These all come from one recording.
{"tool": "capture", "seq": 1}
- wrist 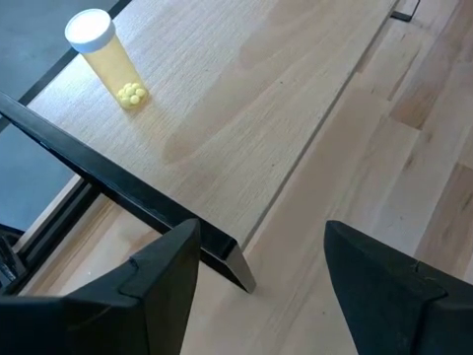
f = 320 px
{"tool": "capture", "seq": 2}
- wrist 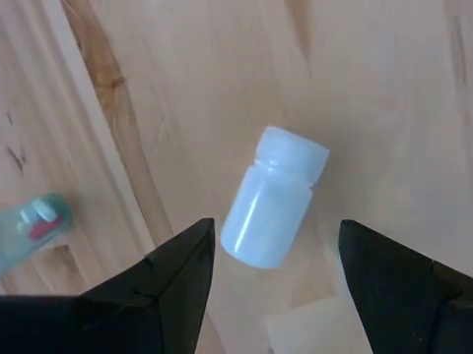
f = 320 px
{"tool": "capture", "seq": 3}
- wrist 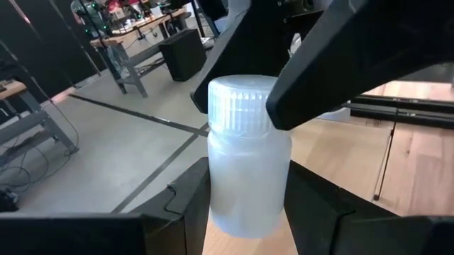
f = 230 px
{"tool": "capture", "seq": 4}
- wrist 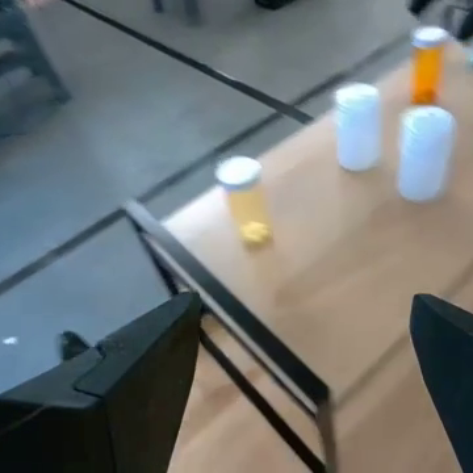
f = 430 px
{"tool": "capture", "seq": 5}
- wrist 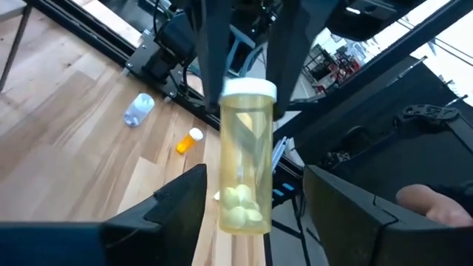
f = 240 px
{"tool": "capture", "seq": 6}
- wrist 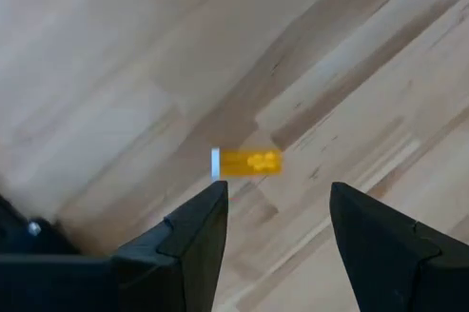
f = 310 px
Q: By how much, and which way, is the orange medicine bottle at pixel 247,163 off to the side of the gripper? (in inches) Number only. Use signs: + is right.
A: -0.8
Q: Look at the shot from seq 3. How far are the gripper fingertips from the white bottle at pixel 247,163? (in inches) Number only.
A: 1.1
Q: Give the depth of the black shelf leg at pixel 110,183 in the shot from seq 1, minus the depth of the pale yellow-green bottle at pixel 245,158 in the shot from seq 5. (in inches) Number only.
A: 2.6
